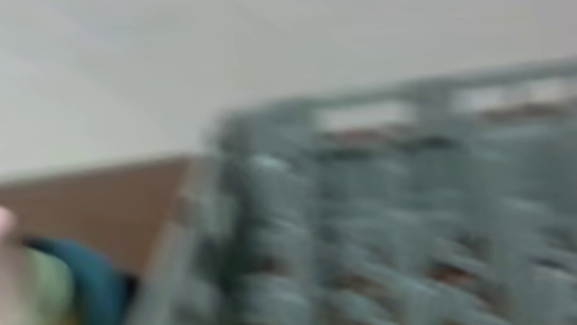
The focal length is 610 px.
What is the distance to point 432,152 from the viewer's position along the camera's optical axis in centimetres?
43.8

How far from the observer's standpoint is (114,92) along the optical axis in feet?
1.96

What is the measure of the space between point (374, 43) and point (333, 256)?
233 millimetres

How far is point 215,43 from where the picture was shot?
0.58 meters

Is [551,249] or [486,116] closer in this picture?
[551,249]

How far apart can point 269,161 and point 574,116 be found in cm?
20.2

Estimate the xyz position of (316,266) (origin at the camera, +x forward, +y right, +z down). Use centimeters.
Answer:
(40.8, 1.8, 7.0)

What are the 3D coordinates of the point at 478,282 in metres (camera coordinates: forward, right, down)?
(0.373, 0.114, 0.073)

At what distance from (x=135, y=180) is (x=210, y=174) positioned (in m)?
0.26

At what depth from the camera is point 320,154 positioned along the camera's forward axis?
0.44 metres

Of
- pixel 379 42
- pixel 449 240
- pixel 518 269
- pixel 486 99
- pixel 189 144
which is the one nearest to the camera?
pixel 518 269

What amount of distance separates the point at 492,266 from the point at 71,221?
359mm

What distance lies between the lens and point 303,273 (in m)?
0.36

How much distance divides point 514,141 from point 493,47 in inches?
7.06

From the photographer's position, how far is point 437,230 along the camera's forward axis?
1.374 feet

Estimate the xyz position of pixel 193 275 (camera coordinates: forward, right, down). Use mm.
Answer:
(295, -48, 56)

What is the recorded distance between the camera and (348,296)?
0.38 meters

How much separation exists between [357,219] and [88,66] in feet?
1.04

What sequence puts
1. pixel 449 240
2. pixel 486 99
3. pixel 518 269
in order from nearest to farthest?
pixel 518 269, pixel 449 240, pixel 486 99

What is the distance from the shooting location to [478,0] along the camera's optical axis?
0.56 meters

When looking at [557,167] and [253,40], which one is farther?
[253,40]

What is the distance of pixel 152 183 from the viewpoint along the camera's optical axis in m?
0.58

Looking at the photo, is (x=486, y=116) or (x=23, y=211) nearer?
(x=486, y=116)
